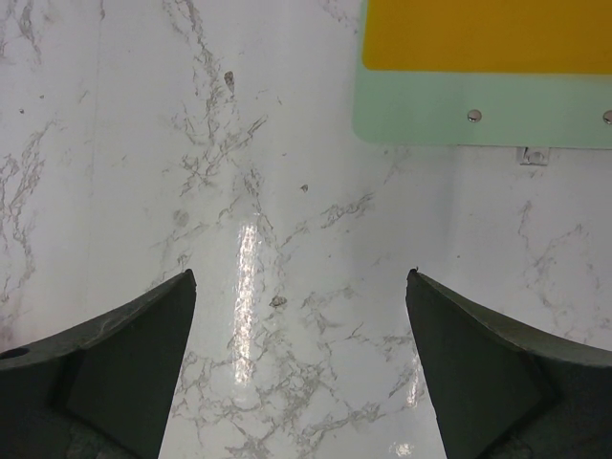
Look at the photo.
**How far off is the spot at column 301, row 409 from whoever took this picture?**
10.4in

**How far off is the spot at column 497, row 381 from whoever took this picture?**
3.2in

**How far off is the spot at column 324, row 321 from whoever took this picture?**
10.2in

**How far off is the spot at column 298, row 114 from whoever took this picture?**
10.1in

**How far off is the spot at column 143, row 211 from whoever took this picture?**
11.2in

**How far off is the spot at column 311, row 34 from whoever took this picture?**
10.0in

